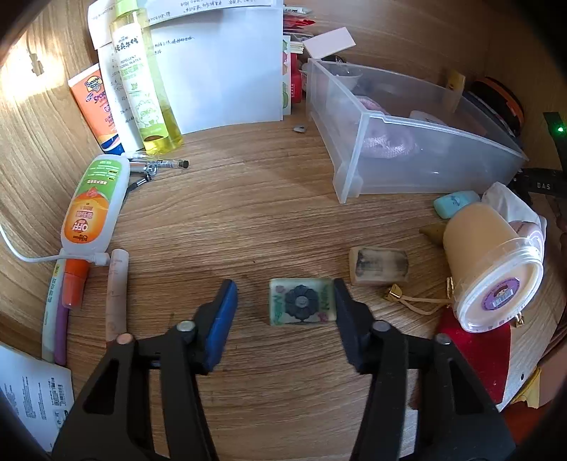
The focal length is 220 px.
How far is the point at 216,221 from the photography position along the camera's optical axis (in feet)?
0.511

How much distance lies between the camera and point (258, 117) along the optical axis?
0.776 feet

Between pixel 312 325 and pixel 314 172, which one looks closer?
pixel 312 325

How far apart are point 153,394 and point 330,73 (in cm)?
26.8

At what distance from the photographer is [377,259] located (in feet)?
0.409

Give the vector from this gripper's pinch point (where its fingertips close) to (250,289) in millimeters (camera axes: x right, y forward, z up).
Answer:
(-19, -4, -1)

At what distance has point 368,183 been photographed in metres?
0.157

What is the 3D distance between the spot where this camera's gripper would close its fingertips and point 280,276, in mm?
6

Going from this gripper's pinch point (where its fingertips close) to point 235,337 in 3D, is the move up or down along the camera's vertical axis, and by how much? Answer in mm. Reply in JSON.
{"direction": "down", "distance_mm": 26}

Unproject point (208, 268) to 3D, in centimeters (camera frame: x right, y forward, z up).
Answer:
(-4.9, 13.4, -2.6)

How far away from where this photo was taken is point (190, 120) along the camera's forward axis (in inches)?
8.71

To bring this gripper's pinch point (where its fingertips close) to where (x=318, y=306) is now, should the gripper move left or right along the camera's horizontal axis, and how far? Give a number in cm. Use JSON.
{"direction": "right", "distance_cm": 1.9}

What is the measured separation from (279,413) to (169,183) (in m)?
0.200

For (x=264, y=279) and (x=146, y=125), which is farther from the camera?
(x=146, y=125)

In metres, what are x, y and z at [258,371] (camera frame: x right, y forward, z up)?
(-0.013, 0.099, -0.076)

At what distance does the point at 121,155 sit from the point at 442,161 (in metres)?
0.338

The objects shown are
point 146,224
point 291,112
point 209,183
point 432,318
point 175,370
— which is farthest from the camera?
point 291,112

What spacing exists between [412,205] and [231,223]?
0.495 ft

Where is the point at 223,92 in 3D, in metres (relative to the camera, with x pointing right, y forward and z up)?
(-0.067, 0.202, 0.153)

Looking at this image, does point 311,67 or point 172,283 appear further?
point 311,67

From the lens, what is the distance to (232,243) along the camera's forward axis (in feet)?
0.476

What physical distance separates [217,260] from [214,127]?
0.598 ft

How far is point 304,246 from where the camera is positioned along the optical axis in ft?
0.470

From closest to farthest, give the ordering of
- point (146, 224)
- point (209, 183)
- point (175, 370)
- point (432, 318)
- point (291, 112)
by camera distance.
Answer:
point (175, 370)
point (432, 318)
point (146, 224)
point (209, 183)
point (291, 112)

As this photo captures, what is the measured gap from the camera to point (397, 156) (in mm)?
132

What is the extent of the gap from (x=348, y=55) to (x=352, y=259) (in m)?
0.358

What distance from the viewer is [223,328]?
0.271 ft
